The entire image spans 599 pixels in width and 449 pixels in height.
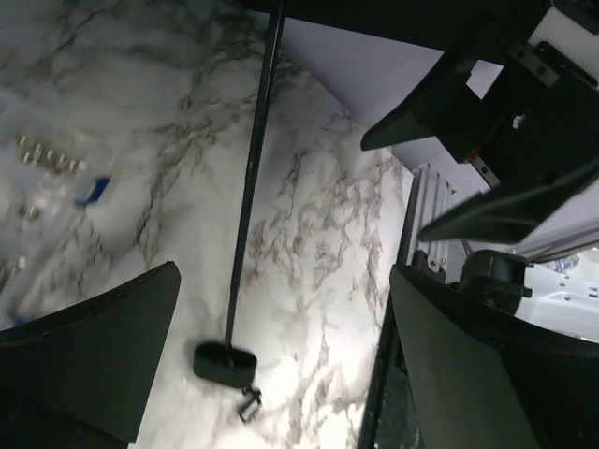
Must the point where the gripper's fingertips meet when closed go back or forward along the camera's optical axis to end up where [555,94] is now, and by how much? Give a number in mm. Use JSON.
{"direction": "forward", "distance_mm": 80}

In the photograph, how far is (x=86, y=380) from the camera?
0.083 metres

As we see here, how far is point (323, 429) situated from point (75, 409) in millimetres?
344

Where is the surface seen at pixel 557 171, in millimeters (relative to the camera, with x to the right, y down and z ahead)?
(152, -34, 216)

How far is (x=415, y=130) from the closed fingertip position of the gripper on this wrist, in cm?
20.9

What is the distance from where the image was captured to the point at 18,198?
0.933ft

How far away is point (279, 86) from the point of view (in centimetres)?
53.3

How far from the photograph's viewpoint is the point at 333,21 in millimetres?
555

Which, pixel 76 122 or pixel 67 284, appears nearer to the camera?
pixel 67 284

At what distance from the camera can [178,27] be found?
1.491 ft

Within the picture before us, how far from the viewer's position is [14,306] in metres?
0.259

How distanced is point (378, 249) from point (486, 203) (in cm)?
30.5

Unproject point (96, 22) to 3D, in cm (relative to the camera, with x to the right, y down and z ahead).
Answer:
(-21.9, -22.0, 38.6)

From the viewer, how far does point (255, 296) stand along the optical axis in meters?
0.381

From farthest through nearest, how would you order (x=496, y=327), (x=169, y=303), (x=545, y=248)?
(x=545, y=248) → (x=169, y=303) → (x=496, y=327)

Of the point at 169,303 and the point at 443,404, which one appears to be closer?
the point at 443,404

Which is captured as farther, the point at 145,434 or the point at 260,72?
the point at 260,72

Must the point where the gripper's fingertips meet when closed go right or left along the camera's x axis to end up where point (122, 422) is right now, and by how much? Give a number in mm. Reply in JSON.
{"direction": "left", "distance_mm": 43}

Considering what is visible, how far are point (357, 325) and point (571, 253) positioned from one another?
0.504 meters

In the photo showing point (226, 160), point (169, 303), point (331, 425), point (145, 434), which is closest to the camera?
point (169, 303)

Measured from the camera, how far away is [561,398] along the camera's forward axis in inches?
2.21

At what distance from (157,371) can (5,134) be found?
0.756 ft

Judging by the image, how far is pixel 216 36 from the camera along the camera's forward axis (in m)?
0.491

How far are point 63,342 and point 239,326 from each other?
0.958 feet

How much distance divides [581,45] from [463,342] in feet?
0.796

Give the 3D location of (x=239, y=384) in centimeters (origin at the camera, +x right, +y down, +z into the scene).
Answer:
(-5.2, 12.9, 30.2)

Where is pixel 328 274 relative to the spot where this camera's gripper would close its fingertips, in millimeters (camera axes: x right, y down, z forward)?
(39, 38, 305)
